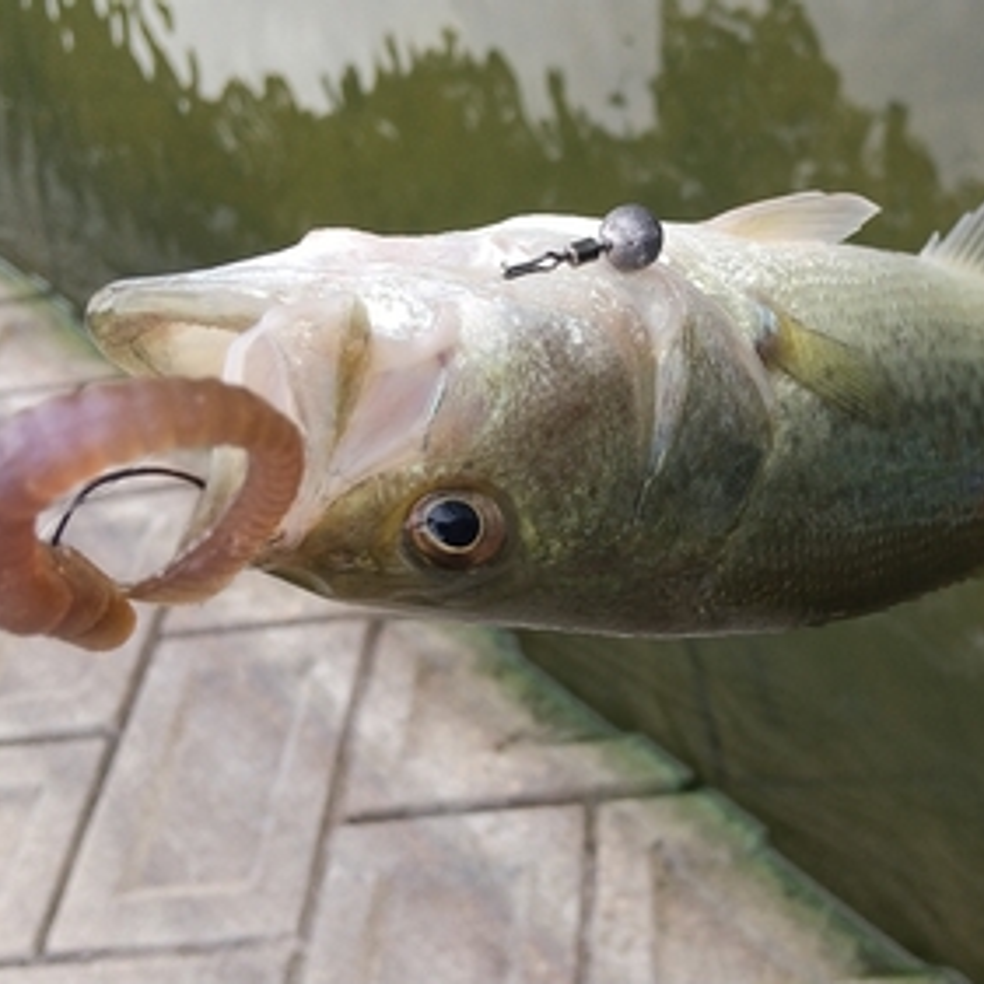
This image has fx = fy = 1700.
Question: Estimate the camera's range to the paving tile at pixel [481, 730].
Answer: 72.9 centimetres.

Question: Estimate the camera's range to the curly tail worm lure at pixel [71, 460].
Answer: 23.6 centimetres.

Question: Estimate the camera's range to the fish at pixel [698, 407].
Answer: 32.2 centimetres.

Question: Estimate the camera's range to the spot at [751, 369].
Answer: 33.3 centimetres.

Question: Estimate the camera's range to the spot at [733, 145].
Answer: 57.9 centimetres.

